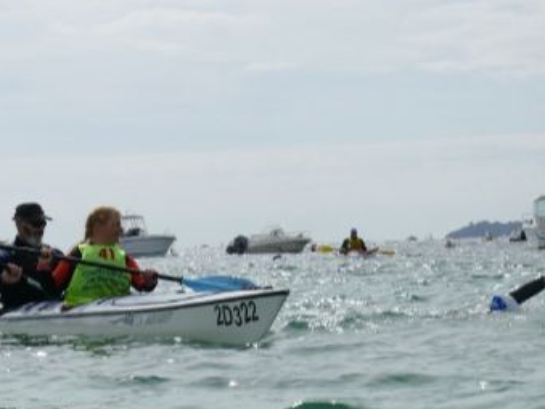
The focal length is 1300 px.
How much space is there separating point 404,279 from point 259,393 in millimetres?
24267

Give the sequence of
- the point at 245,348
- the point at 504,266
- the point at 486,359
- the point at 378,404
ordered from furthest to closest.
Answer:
1. the point at 504,266
2. the point at 245,348
3. the point at 486,359
4. the point at 378,404

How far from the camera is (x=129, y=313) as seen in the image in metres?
14.9

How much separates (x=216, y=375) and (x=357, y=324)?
6317mm

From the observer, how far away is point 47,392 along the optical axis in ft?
35.5

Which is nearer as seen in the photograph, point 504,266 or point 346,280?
point 346,280

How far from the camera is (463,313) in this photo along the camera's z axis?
18560mm

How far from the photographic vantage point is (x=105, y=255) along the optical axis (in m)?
15.6

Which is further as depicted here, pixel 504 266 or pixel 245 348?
pixel 504 266

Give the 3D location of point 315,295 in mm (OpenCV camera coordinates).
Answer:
(908, 1897, 27124)

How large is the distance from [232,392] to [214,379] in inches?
33.4

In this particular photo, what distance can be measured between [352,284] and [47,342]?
18133mm

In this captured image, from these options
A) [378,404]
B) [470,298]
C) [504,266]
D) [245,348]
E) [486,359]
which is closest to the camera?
[378,404]

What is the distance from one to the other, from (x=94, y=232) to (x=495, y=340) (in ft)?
15.8

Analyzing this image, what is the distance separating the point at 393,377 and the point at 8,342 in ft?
20.3

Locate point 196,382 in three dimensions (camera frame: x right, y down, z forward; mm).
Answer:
(-632, 1495, 11029)

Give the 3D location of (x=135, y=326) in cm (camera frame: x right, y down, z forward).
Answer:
(-155, 138, 1493)

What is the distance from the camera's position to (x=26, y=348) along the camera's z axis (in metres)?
14.8

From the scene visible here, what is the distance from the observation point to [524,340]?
547 inches

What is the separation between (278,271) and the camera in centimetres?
4993

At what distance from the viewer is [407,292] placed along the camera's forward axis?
26.5 meters

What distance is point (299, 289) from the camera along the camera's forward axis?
102ft
